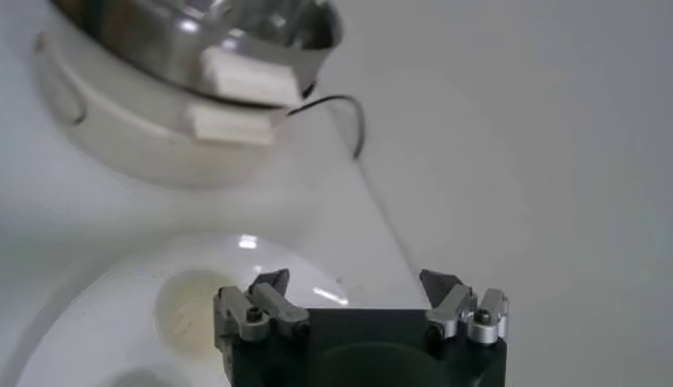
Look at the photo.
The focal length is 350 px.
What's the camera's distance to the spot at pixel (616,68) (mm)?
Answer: 371mm.
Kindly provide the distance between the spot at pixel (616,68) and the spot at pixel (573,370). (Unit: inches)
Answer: 13.5in.
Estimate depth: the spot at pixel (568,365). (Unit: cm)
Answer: 40.8cm.
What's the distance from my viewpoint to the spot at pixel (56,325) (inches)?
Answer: 10.2in.
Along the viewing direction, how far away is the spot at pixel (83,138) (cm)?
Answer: 37.7cm.
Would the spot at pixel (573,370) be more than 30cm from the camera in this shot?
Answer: Yes.
